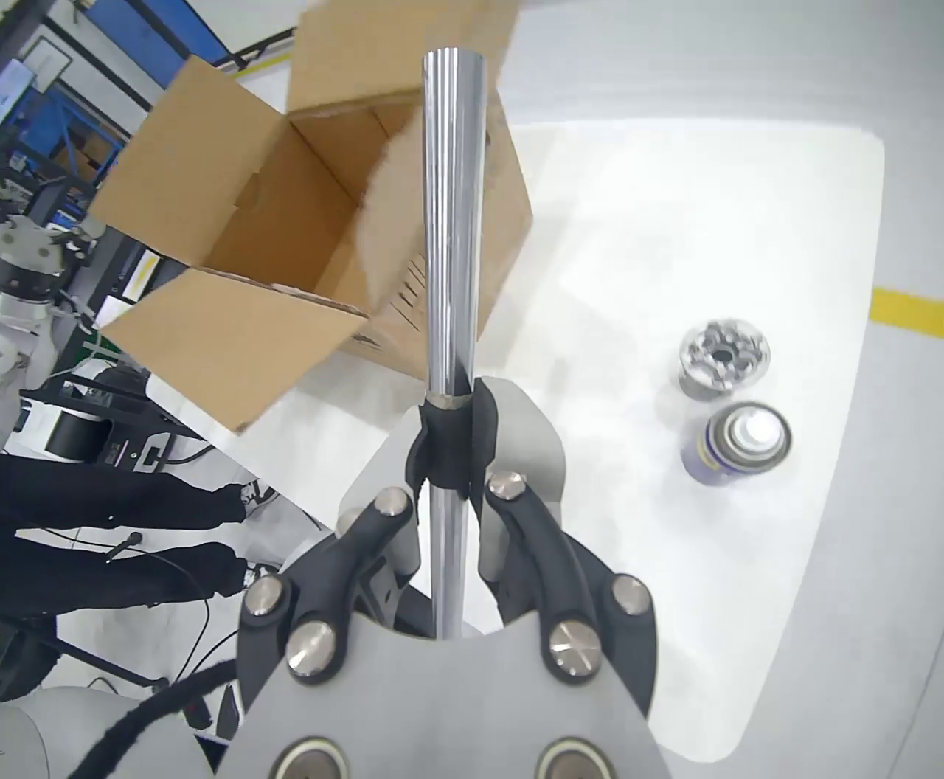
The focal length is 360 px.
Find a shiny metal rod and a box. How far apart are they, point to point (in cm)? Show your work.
Shiny metal rod: at (453, 74), depth ≈ 8.5 cm
Box: at (293, 220), depth ≈ 48.2 cm
Offset in the image plane ≈ 28.3 cm
Depth offset = 48.2 - 8.5 = 39.7 cm
Distance = √(offset in the image plane² + depth offset²) = √(28.3² + 39.7²) = 48.8 cm
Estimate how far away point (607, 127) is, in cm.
44.0
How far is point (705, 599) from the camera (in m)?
0.27
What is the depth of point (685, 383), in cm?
31.6
